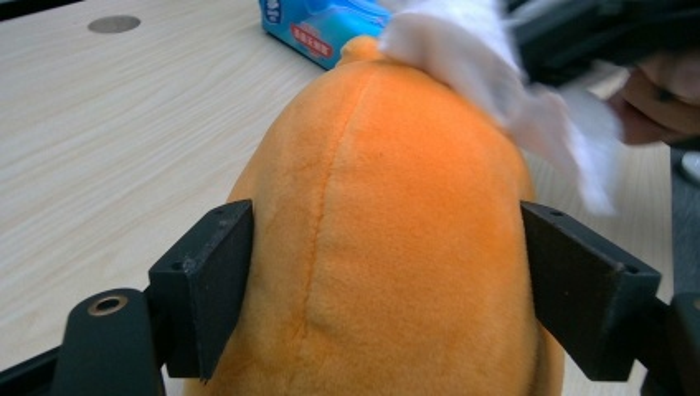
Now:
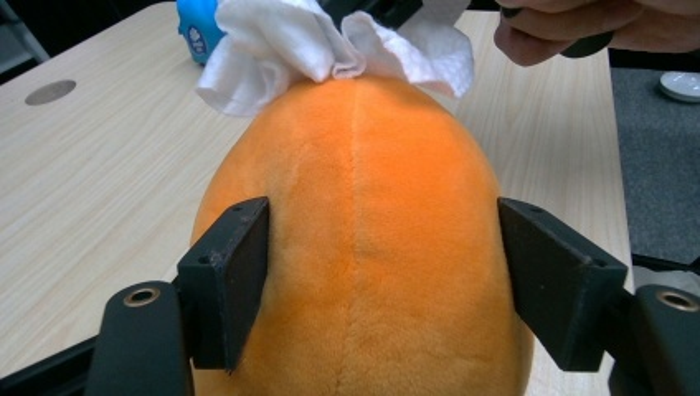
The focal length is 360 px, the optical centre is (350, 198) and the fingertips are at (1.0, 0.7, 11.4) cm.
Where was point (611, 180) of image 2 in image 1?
[661, 246]
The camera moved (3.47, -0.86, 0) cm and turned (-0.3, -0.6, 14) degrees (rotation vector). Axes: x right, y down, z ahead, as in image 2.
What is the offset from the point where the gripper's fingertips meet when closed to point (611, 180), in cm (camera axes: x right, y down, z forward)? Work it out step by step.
Match in image 1: (661, 246)
Lens distortion: small
Without the rotation = (661, 246) rotated by (0.3, 0.6, -14) degrees = (670, 167)
Parallax in x = 670 − 611 = 59 px
Pixels from centre = 670 − 350 = 320 px
Depth = (focal length × move right − pixels from centre × move ahead) / parallax = (360 × 3.47 − 320 × 0) / 59 = (1249.2 − 0) / 59 = 1249.2 / 59 = 21.2 cm
Right of the camera ≈ 15.6 cm
Down from the camera ≈ -1.1 cm
Offset = (right, down, depth) − fingertips = (15.6, -1.1, 21.2) − (1.0, 0.7, 11.4) = (14.6, -1.8, 9.8) cm
Would the fingertips close on that exact spot? no
